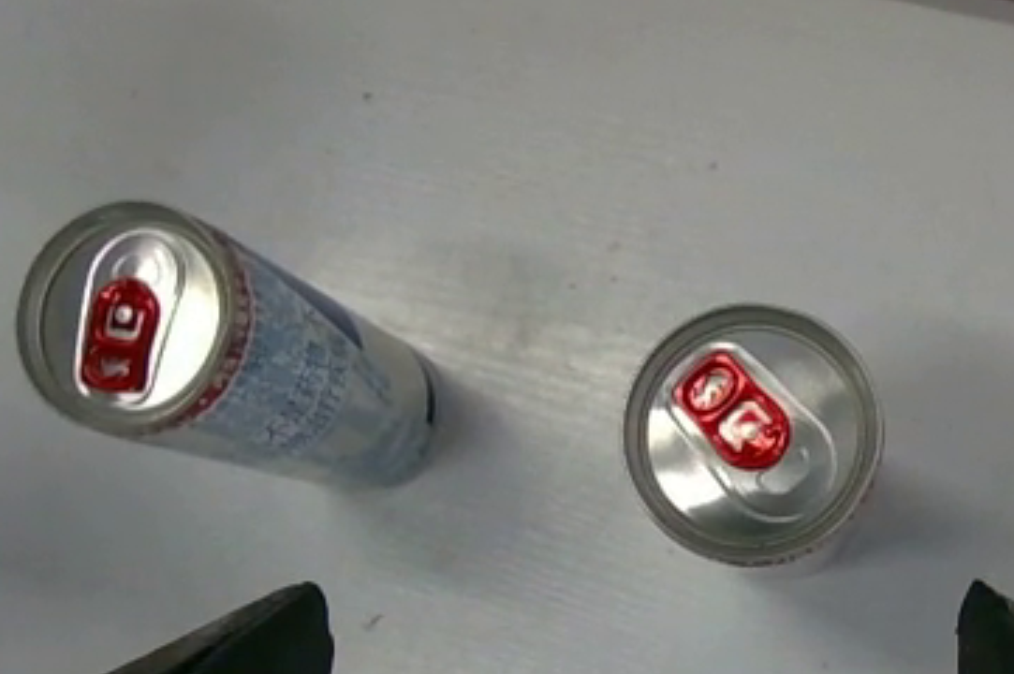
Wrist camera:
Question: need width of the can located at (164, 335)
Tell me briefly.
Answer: 4.8 centimetres wide.

